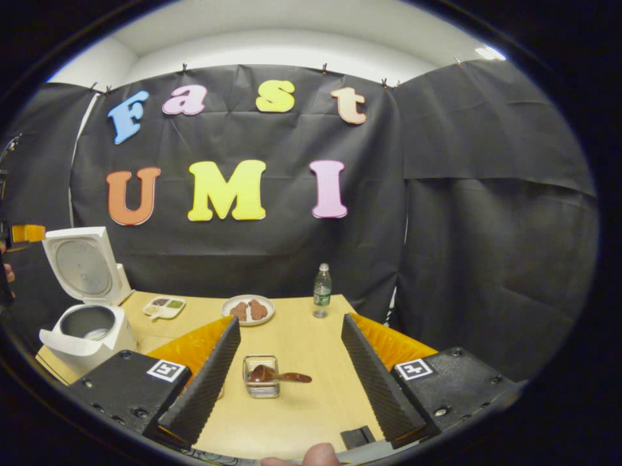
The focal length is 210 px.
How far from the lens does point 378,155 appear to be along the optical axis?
106.9 centimetres

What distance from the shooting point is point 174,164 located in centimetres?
78.5

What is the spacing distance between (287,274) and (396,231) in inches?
24.90

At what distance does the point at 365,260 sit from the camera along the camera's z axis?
3.473 feet

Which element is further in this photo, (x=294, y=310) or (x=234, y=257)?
(x=234, y=257)

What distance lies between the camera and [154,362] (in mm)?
54

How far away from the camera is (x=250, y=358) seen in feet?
1.468

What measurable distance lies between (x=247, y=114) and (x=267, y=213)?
61.2cm

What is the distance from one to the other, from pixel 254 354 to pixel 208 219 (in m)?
0.681

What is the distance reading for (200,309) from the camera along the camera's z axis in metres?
0.689

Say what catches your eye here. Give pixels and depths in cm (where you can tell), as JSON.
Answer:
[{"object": "table", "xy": [300, 349], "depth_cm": 52.7}, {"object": "rice cooker", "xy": [90, 324]}, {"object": "chopstick holder", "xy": [263, 391], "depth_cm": 30.2}, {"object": "sectioned dish", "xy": [166, 307], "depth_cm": 63.3}, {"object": "bottle", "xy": [322, 291], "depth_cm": 68.6}]

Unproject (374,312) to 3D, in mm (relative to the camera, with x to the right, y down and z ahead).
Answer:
(388, 528, 1113)

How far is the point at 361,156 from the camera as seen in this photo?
40.35 inches

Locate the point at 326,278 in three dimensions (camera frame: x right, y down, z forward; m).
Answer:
(0.054, 0.176, 0.695)

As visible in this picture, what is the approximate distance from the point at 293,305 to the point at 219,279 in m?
0.376

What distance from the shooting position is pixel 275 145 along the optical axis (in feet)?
3.105

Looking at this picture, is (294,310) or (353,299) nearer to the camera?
(294,310)
